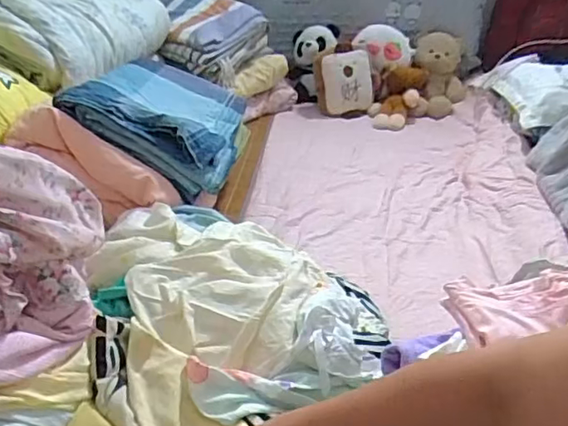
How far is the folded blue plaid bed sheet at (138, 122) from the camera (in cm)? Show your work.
Edge pixels: (73, 87), (217, 193)
Actual size ≈ 33.4 cm
Size in pixels = √((217 − 73)² + (193 − 87)²) = 179 px
Focal length ≈ 560 px
Depth = focal length × actual size ÷ size in pixels = 560 × 33.4 ÷ 179 = 104.5 cm
